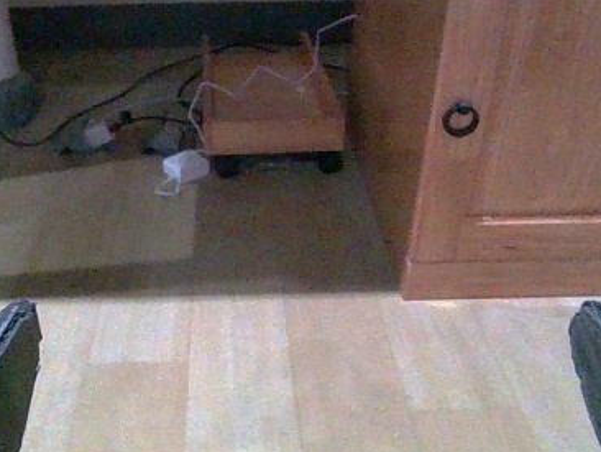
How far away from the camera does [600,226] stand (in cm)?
88.4

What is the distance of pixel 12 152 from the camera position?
124.0 cm

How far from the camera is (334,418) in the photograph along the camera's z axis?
2.513 feet

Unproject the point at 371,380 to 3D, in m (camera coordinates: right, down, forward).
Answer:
(0.085, 0.186, 0.818)

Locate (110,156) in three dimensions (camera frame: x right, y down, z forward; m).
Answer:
(-0.369, -0.134, 1.241)

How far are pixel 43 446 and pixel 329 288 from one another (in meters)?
0.435

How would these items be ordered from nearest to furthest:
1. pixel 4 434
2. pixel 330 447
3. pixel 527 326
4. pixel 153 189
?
pixel 4 434 → pixel 330 447 → pixel 527 326 → pixel 153 189

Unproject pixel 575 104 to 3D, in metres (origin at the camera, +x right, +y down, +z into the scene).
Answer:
(0.323, -0.144, 0.787)

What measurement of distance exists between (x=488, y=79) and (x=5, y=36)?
0.974m

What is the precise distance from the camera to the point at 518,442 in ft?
2.463

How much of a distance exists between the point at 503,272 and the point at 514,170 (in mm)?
154

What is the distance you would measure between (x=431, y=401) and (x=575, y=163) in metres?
0.341

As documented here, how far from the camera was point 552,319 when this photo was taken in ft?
3.046

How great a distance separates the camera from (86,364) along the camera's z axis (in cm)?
81.3

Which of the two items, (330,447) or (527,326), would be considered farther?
(527,326)

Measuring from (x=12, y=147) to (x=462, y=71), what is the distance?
90.9 centimetres

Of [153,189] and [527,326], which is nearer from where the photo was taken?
[527,326]

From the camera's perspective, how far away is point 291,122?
119.4 cm

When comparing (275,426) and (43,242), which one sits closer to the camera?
(275,426)

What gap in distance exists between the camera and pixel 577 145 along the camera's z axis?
0.818 metres

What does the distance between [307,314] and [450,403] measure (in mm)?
220

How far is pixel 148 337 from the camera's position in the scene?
2.811ft

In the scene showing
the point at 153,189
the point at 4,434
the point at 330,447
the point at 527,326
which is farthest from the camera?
the point at 153,189
